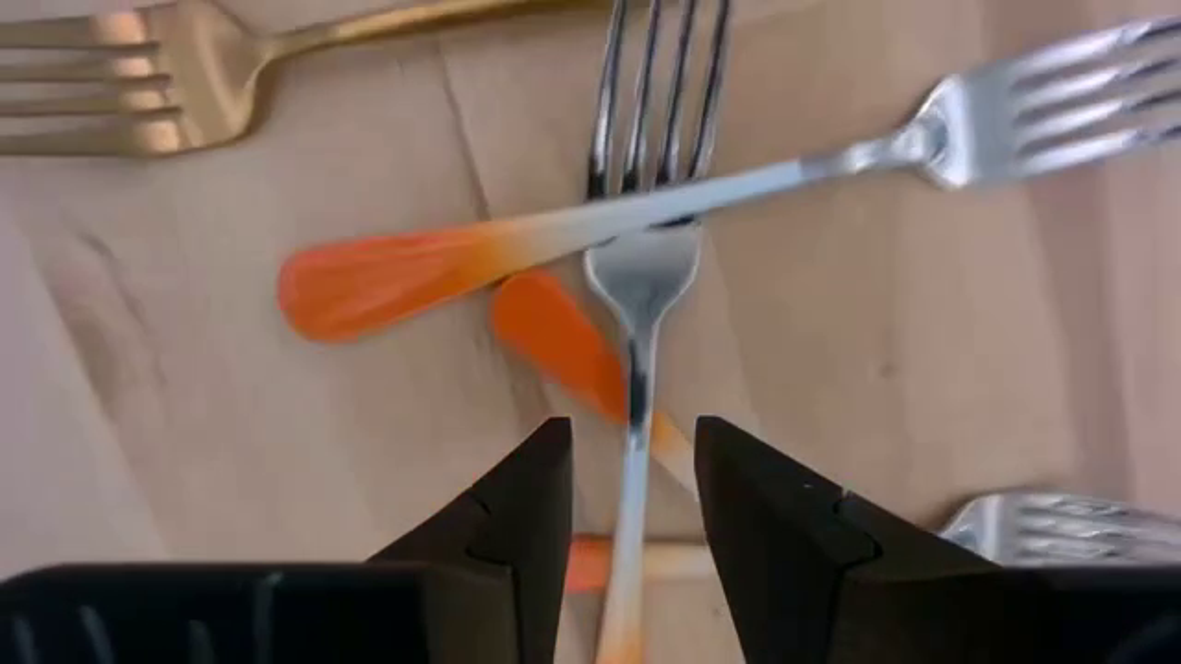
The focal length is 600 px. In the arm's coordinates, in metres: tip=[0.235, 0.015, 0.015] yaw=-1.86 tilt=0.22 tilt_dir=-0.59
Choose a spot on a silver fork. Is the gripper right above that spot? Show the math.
Silver fork: pixel (641, 268)
Where the gripper would land: (626, 401)
Gap right in the image ≈ 0.003 m
Gap up in the image ≈ 0.030 m
Image right, in the arm's axes = (cos(yaw), sin(yaw)) = (cos(-1.86), sin(-1.86)) = (-0.285, -0.958)
Image up, in the arm's axes = (-sin(yaw), cos(yaw)) = (0.958, -0.285)
Move = gap right * image right + gap up * image up = 0.003 * (-0.285, -0.958) + 0.030 * (0.958, -0.285) = (0.028, -0.011) m
Target = tip + move = (0.235, 0.015) + (0.028, -0.011) = (0.263, 0.004) m
Length of the move = sqrt(0.028^2 + (-0.011)^2) = 0.030 m
Lined up (within 0.02 m)? 0.030 >= 0.02, so no
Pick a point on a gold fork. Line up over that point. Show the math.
Gold fork: pixel (170, 58)
Where the gripper would land: (626, 401)
Gap right in the image ≈ -0.090 m
Gap up in the image ≈ 0.070 m
Image right, in the arm's axes = (cos(yaw), sin(yaw)) = (cos(-1.86), sin(-1.86)) = (-0.285, -0.958)
Image up, in the arm's axes = (-sin(yaw), cos(yaw)) = (0.958, -0.285)
Move = gap right * image right + gap up * image up = -0.090 * (-0.285, -0.958) + 0.070 * (0.958, -0.285) = (0.093, 0.066) m
Target = tip + move = (0.235, 0.015) + (0.093, 0.066) = (0.328, 0.081) m
Length of the move = sqrt(0.093^2 + 0.066^2) = 0.114 m
Lined up before moving (within 0.02 m)? 0.114 >= 0.02, so no
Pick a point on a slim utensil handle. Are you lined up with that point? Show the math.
Slim utensil handle: pixel (366, 26)
Where the gripper would land: (626, 401)
Gap right in the image ≈ -0.053 m
Gap up in the image ≈ 0.077 m
Image right, in the arm's axes = (cos(yaw), sin(yaw)) = (cos(-1.86), sin(-1.86)) = (-0.285, -0.958)
Image up, in the arm's axes = (-sin(yaw), cos(yaw)) = (0.958, -0.285)
Move = gap right * image right + gap up * image up = -0.053 * (-0.285, -0.958) + 0.077 * (0.958, -0.285) = (0.089, 0.029) m
Target = tip + move = (0.235, 0.015) + (0.089, 0.029) = (0.324, 0.044) m
Length of the move = sqrt(0.089^2 + 0.029^2) = 0.094 m
Lined up (within 0.02 m)? 0.094 >= 0.02, so no
